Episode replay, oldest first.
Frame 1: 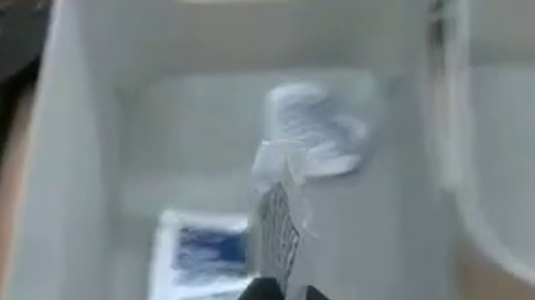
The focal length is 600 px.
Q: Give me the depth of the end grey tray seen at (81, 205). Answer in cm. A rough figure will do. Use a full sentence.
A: The estimated depth of the end grey tray seen at (81, 205) from the camera is 22 cm.
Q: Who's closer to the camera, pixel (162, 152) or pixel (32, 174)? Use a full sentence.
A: Between pixel (162, 152) and pixel (32, 174), the lens is nearest to pixel (32, 174).
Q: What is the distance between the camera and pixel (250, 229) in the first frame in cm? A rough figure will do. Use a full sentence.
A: Pixel (250, 229) in the first frame is at a depth of 25 cm.
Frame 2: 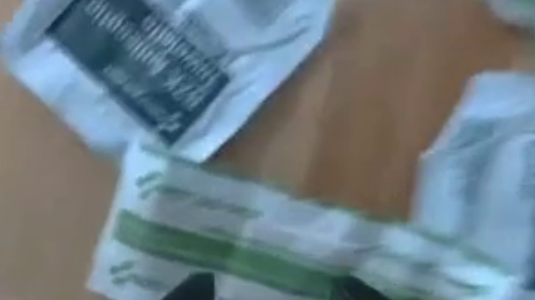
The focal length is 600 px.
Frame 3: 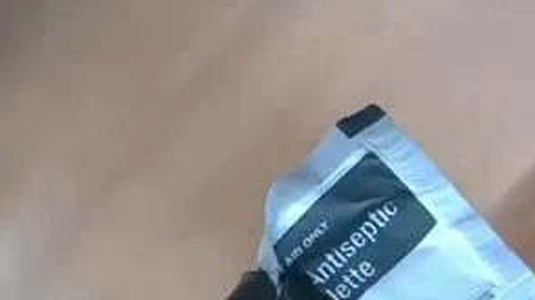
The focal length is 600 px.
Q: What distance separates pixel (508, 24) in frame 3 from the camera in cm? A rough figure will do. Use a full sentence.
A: Pixel (508, 24) in frame 3 lies at roughly 12 cm from the camera.
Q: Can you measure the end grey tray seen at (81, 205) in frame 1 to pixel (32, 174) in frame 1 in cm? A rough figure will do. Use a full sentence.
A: A straight line from the end grey tray seen at (81, 205) in frame 1 to pixel (32, 174) in frame 1 would be 4 cm long.
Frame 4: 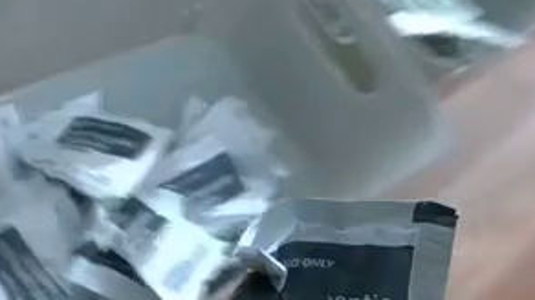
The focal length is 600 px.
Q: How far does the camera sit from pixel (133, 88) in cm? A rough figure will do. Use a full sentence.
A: Seen from the camera, pixel (133, 88) lies at a depth of 29 cm.
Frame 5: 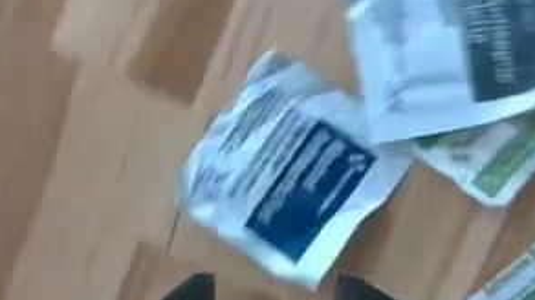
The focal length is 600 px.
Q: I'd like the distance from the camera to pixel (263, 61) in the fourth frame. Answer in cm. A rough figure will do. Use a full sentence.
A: Pixel (263, 61) in the fourth frame lies at roughly 32 cm from the camera.
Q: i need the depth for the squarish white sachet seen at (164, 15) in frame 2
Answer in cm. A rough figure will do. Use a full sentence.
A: The squarish white sachet seen at (164, 15) in frame 2 sits 12 cm from the camera.
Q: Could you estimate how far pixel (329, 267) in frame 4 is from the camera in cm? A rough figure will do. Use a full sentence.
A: From the look of it, pixel (329, 267) in frame 4 is 11 cm from the camera.
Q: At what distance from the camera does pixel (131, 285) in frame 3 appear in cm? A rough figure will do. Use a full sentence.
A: The distance from the camera to pixel (131, 285) in frame 3 is 12 cm.
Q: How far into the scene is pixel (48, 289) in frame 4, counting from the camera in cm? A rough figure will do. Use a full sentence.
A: Pixel (48, 289) in frame 4 lies at roughly 20 cm from the camera.
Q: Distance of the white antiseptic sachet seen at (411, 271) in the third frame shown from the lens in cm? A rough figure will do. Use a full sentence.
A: Looking through the camera, the white antiseptic sachet seen at (411, 271) in the third frame shown is about 12 cm away.
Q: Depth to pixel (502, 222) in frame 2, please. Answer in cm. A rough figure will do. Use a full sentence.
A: The distance between the lens and pixel (502, 222) in frame 2 is 13 cm.
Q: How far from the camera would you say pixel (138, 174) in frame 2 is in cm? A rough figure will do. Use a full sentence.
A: The camera is separated from pixel (138, 174) in frame 2 by 12 cm.
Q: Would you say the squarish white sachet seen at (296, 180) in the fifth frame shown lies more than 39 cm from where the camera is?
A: No
